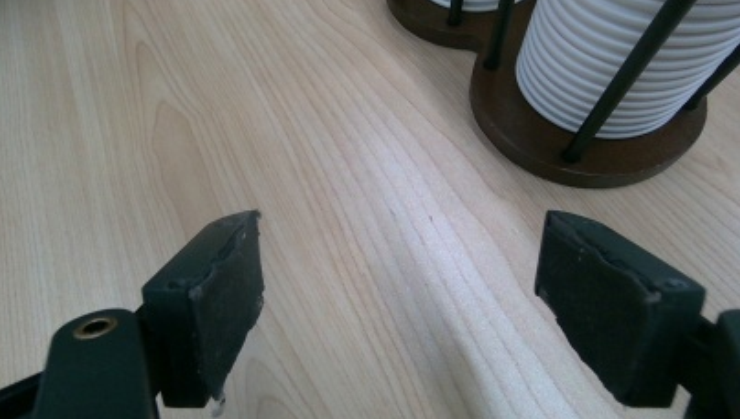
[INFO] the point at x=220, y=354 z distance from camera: 0.074m
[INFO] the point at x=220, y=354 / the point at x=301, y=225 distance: 0.112m
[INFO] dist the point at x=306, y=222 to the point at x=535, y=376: 0.113m
